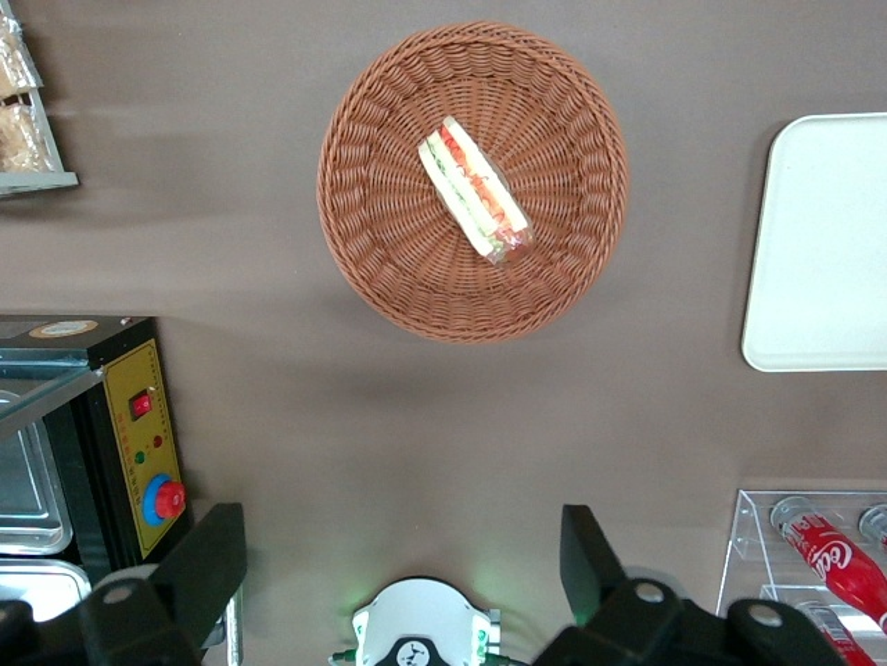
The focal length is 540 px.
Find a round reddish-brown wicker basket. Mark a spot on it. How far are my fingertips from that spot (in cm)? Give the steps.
Where the fingertips would meet: at (407, 512), depth ≈ 16.3 cm
Round reddish-brown wicker basket: at (528, 103), depth ≈ 51.7 cm
Forward = object depth - fingertip depth = 51.7 - 16.3 = 35.4 cm
Right of the fingertips ≈ 9.1 cm
Down from the fingertips ≈ -28.1 cm
Total distance = √(forward² + right² + down²) = √(35.4² + 9.1² + (-28.1)²) = 46.1 cm
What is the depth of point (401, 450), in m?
0.661
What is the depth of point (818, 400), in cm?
61.4
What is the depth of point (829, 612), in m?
0.671
